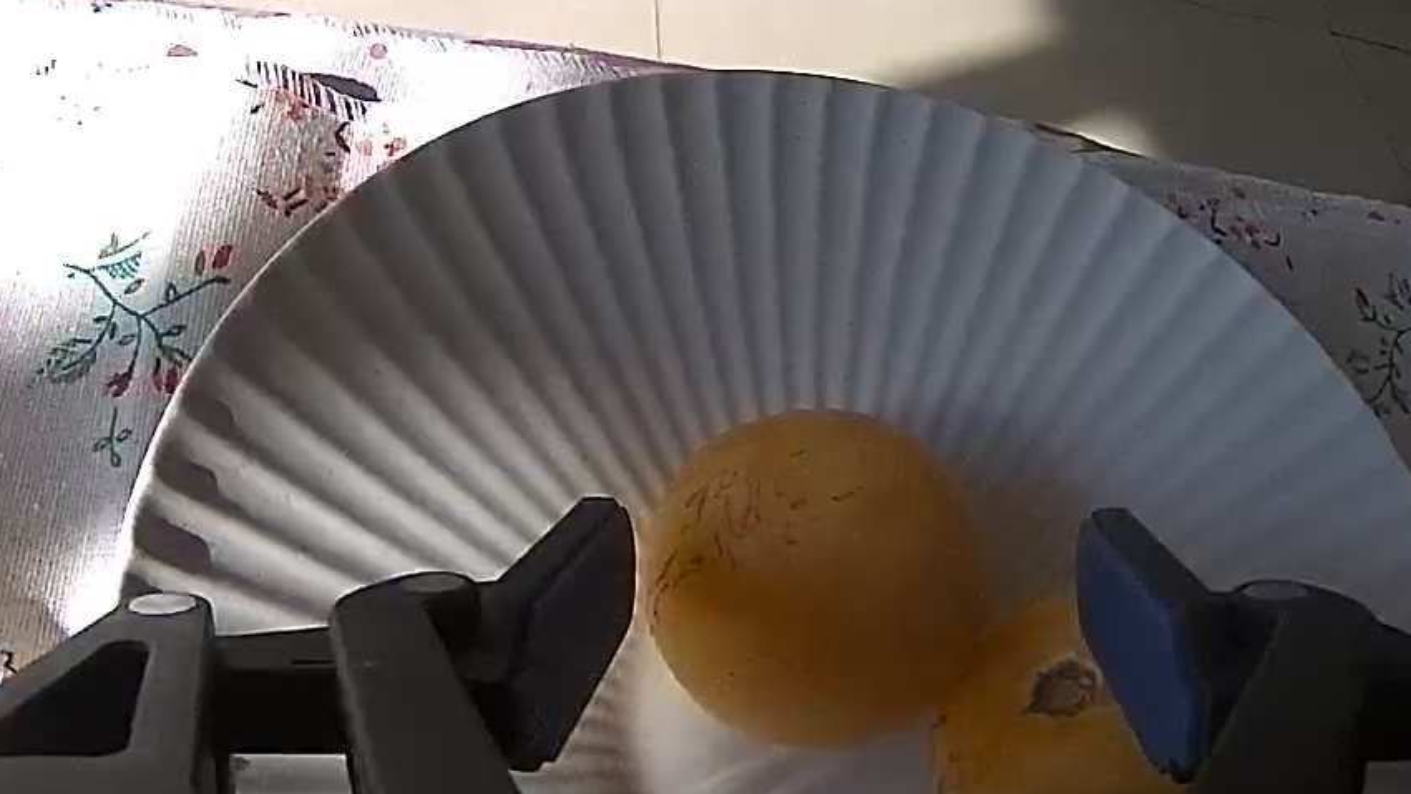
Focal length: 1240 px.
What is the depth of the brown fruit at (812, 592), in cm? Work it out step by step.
True span ≈ 4.6 cm
Endpoints: (778, 417), (843, 745)
Span in pixels = √((843 - 778)² + (745 - 417)²) = 334 px
Depth = focal length · true span / span in pixels = 1240 · 4.6 / 334 = 17.1 cm
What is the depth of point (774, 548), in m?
0.160
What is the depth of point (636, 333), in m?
0.194
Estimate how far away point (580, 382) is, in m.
0.186
